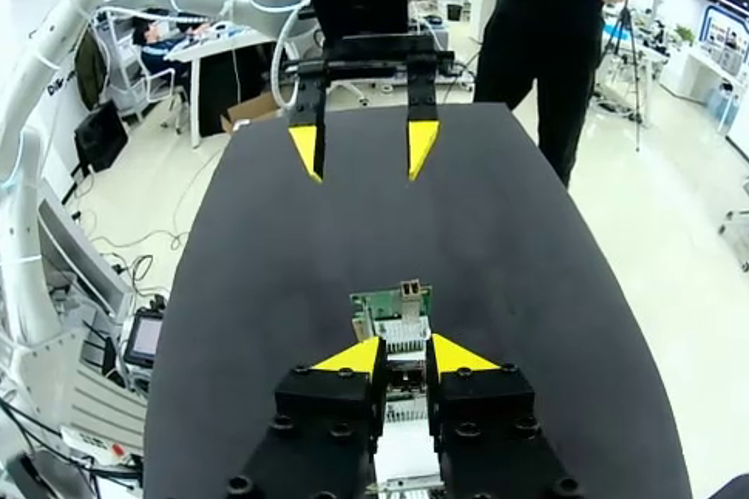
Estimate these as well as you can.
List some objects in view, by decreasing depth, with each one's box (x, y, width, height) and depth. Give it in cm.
- white office chair: [131, 51, 56, 83], 202.9 cm
- cardboard box: [221, 93, 60, 40], 199.2 cm
- white desk: [165, 26, 107, 122], 158.9 cm

